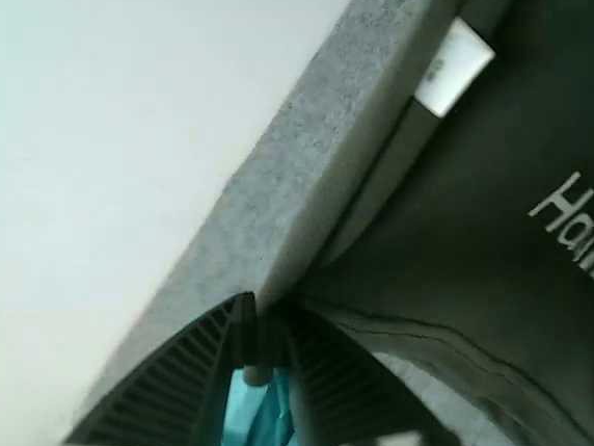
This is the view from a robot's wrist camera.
Query: Do you think the spot at pixel column 281, row 120 or the spot at pixel column 300, row 351 is closer to the camera?
Result: The spot at pixel column 300, row 351.
Query: Do you think the spot at pixel column 296, row 329 or the spot at pixel column 325, row 436 is closer to the camera?
Result: The spot at pixel column 325, row 436.
Query: Straight-line distance, the spot at pixel column 325, row 436 to the spot at pixel column 362, row 369? No need to be exact.
Result: 21mm.
Query: Range to the spot at pixel column 362, row 369? No need to be exact.
Result: 102mm.
Query: What's the range from the camera to the spot at pixel column 428, row 419? No need to be exact.
Result: 88mm.
Query: Please report the distance between the lens and the spot at pixel column 367, row 407. No need to be exact.
Result: 91mm.
